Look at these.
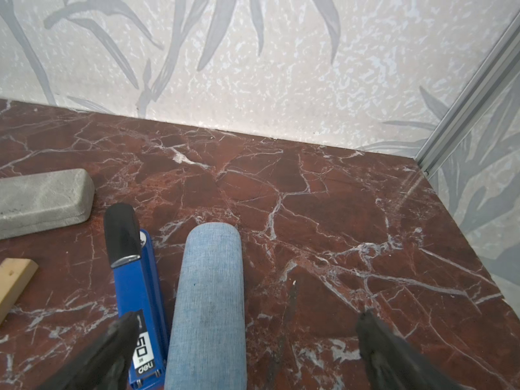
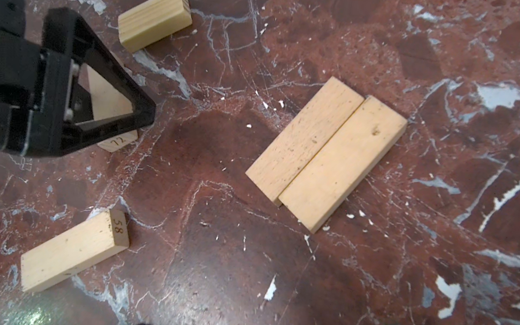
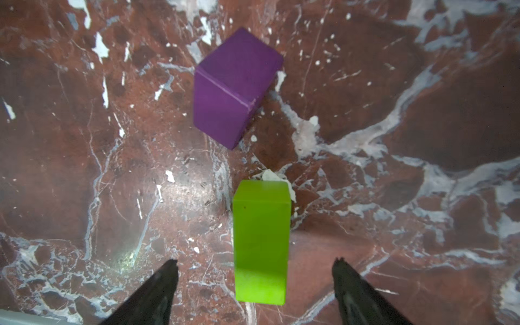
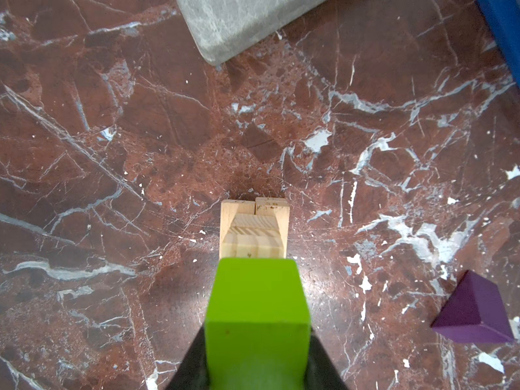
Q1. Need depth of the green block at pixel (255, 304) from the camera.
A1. 6.5 cm

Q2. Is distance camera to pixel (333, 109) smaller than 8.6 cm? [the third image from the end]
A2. nope

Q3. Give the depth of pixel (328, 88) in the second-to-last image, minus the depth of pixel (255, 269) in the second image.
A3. -6.8 cm

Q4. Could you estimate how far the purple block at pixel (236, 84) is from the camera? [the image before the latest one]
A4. 8.2 cm

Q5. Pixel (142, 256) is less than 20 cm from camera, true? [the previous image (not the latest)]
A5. yep

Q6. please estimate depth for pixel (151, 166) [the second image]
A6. 21.5 cm

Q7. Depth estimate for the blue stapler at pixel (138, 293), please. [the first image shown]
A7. 17.3 cm

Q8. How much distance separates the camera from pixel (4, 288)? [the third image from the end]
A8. 22.1 cm

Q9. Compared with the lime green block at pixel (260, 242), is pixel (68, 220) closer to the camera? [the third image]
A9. nope

